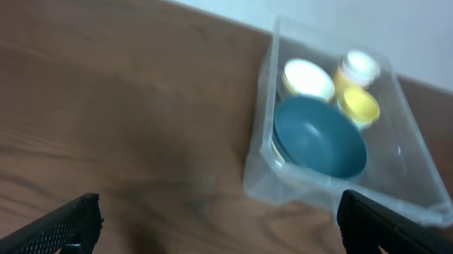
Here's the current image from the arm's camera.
How far left/right must the TCP travel to sit in line with the container located at [399, 181], in metres?

right by 0.300

How far from the tips of my gripper is the blue bowl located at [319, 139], in metres?

0.425

How much further along its pointing direction must the tool tip go to reach the level of the container located at [399, 181], in metres?

0.242

